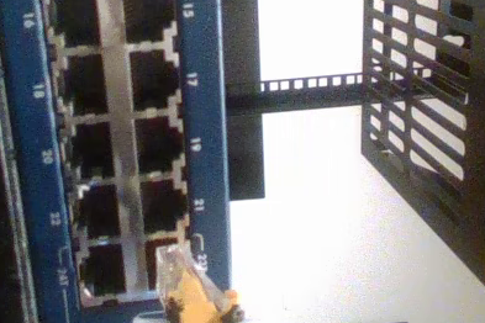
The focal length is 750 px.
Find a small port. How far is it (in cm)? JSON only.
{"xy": [154, 77], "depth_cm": 15.6}
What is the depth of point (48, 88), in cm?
15.3
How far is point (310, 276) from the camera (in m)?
3.05
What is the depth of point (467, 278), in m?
3.12
